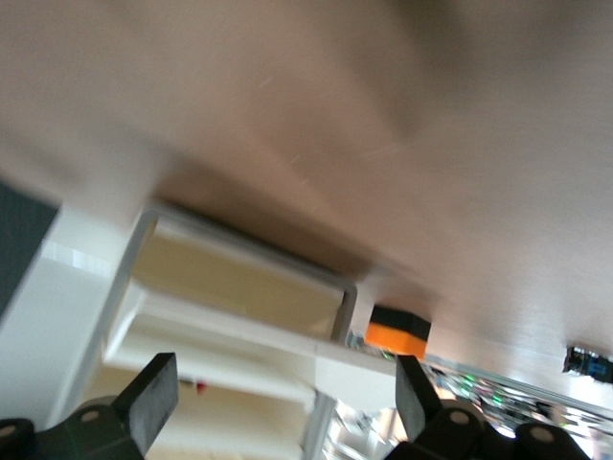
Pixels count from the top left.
Camera distance of the spot at pixel (556, 174)? Use mm.
Answer: About 135 mm
distance the spot at pixel (448, 237) and the spot at pixel (383, 91)
Use mm.
Answer: About 131 mm
What distance separates the spot at pixel (281, 55) from the camera? Use mm.
Answer: About 123 mm
ok so the spot at pixel (192, 398) and the spot at pixel (383, 91), which one is further away from the camera in this shot
Answer: The spot at pixel (192, 398)
Give the depth of the spot at pixel (258, 42) relative to the camera. Use mm.
Answer: About 121 mm
